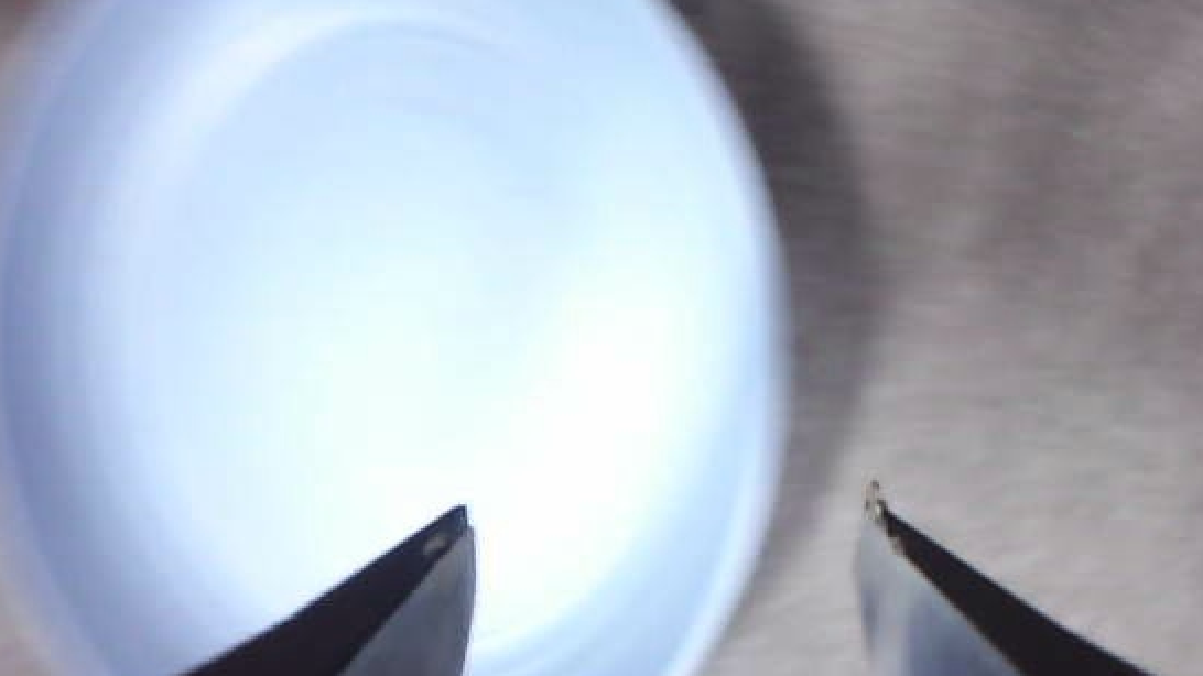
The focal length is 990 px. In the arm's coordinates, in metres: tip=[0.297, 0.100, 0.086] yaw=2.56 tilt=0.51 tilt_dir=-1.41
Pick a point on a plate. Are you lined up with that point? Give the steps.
Plate: at (377, 216)
Going straight down, the gripper lands at: (808, 491)
Gap right in the picture ~ -0.100 m
Gap up in the picture ~ 0.057 m
Picture right, in the arm's axes = (cos(yaw), sin(yaw)) = (cos(2.56), sin(2.56)) = (-0.836, 0.549)
Picture up, in the arm's axes = (-sin(yaw), cos(yaw)) = (-0.549, -0.836)
Move = gap right * picture right + gap up * picture up = -0.100 * (-0.836, 0.549) + 0.057 * (-0.549, -0.836) = (0.052, -0.103) m
Goal = tip + move = (0.297, 0.100) + (0.052, -0.103) = (0.349, -0.003) m
Distance to move = sqrt(0.052**2 + (-0.103)**2) = 0.115 m
Lined up (within 0.02 m)? 0.115 >= 0.02, so no
